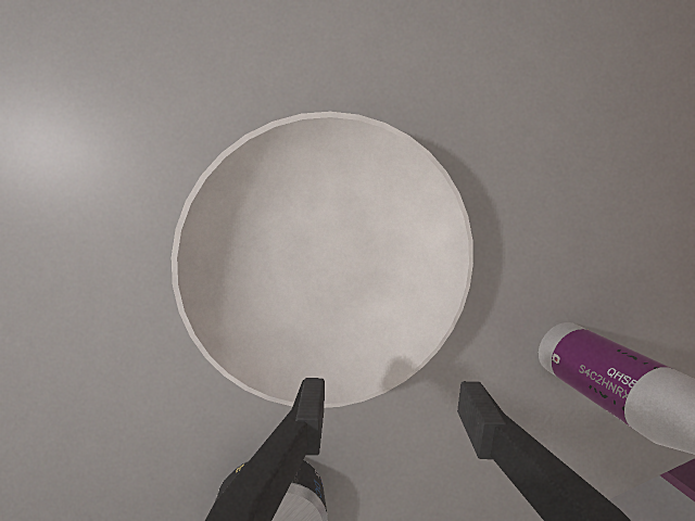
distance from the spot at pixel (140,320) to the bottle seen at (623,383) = 32.9cm
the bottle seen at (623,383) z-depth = 22.6cm
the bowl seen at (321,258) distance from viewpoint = 23.7cm
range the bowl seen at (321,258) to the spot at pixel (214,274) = 7.1cm
